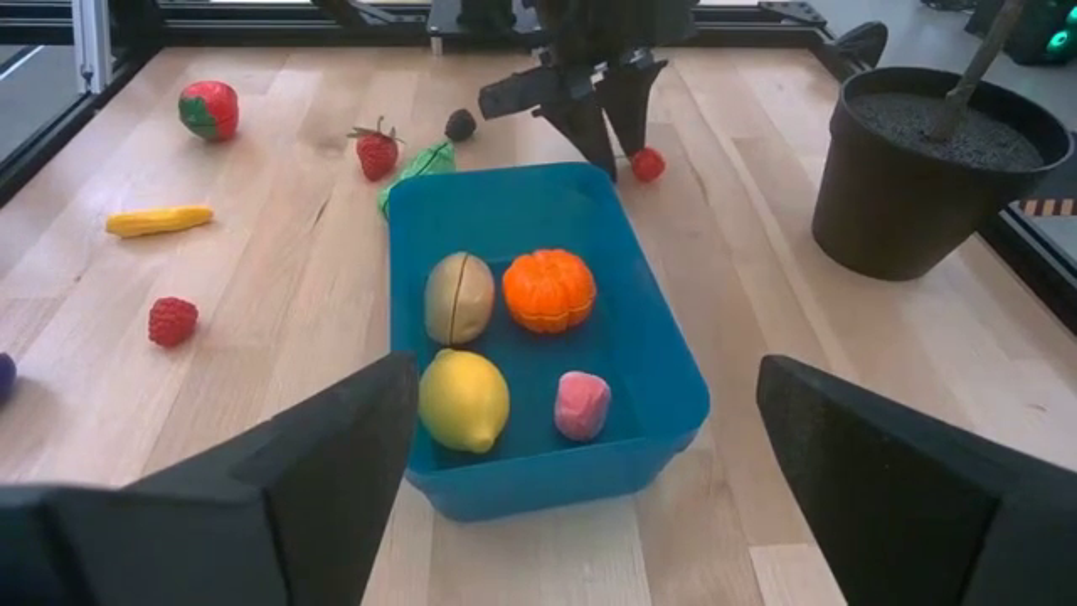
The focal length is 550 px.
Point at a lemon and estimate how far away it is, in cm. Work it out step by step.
Location: (461, 384)
Edges: (455, 448), (471, 352)
Size in the image = sqrt((471 - 455)^2 + (448 - 352)^2) = 97 px
True size ≈ 4.5 cm
Depth = focal length * true size / size in the image = 550 * 4.5 / 97 = 25.5 cm
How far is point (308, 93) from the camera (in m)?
0.528
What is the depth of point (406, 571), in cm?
23.6
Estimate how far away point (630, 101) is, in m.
0.425
